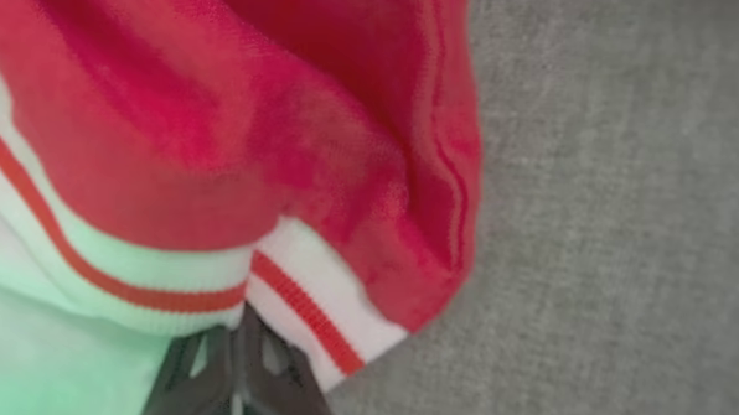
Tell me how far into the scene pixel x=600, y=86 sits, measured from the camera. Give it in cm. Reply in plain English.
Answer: About 10.3cm.
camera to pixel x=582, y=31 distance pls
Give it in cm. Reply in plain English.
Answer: I'd estimate 10.5cm.
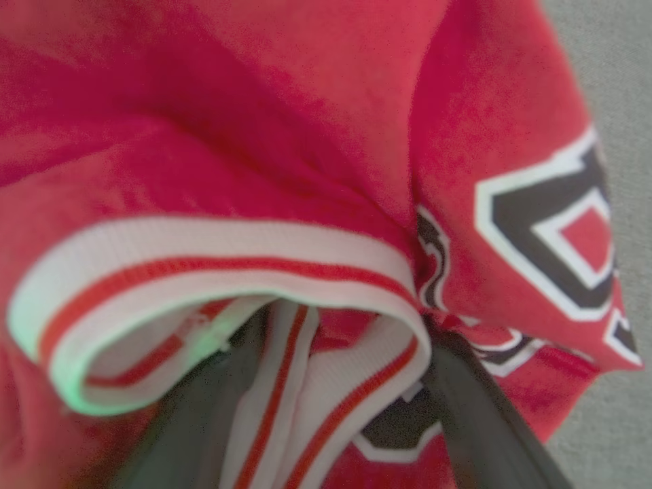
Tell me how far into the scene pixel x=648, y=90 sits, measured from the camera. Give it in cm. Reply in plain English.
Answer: About 14.4cm.
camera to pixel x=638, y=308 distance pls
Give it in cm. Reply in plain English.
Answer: I'd estimate 12.1cm.
